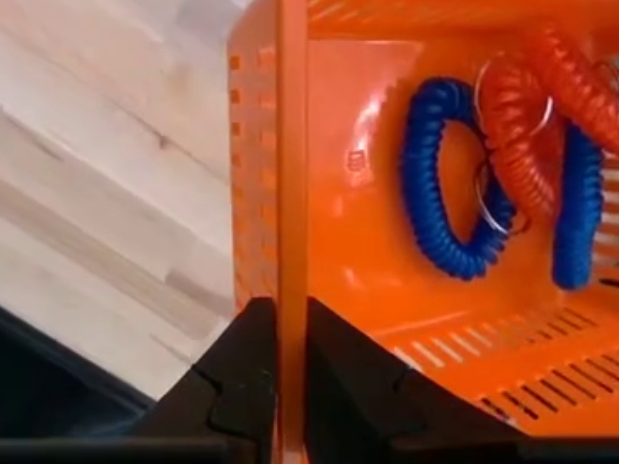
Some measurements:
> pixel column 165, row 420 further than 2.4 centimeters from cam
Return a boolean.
true
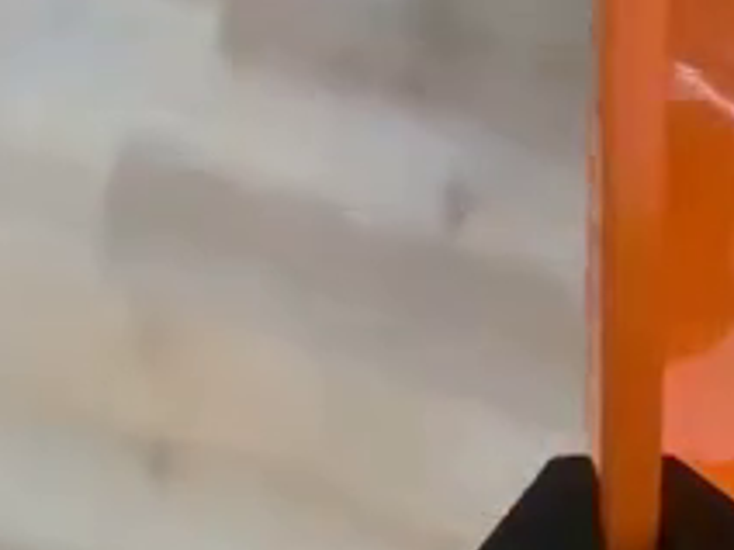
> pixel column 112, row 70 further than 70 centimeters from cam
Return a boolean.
false
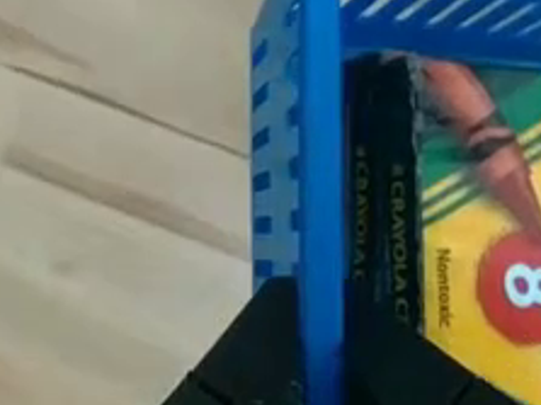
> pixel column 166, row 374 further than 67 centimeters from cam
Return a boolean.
false
